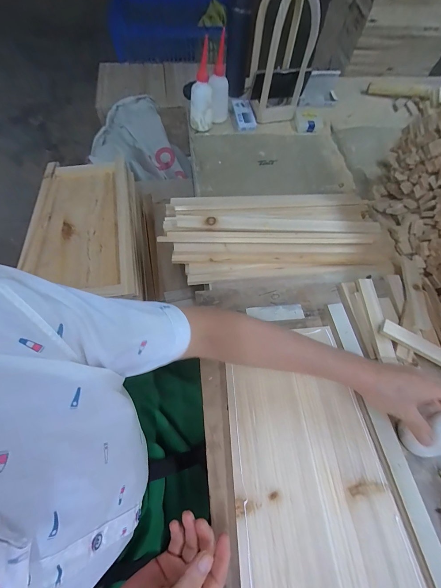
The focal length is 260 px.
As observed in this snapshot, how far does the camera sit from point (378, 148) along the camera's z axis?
0.771 meters

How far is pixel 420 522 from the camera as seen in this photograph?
308 millimetres

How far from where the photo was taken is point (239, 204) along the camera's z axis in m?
0.620

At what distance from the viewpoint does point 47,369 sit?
180 mm

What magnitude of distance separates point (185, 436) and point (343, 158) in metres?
0.819

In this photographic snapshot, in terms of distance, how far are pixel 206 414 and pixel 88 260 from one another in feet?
1.430

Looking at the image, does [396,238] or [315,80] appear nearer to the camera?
[396,238]

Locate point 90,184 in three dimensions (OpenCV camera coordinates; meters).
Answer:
(-0.347, -0.285, 0.727)

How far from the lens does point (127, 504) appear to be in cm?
24.3

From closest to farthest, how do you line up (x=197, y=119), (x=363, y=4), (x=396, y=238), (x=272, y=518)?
(x=272, y=518), (x=396, y=238), (x=197, y=119), (x=363, y=4)

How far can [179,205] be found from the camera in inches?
23.78

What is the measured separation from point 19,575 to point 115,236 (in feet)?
1.883

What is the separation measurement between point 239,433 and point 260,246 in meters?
0.366

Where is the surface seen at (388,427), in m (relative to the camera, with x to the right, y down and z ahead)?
(0.254, 0.205, 0.363)

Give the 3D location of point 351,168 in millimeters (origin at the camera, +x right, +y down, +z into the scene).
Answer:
(364, -336, 756)

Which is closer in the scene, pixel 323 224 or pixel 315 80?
pixel 323 224

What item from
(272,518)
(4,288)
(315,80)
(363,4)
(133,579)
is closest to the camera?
(4,288)

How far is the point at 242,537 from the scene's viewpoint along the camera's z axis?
29.9 cm

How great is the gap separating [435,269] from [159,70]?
164.1cm

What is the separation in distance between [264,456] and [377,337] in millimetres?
278

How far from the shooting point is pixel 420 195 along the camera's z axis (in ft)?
1.968

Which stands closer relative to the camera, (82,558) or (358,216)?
(82,558)

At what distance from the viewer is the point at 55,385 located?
183 millimetres
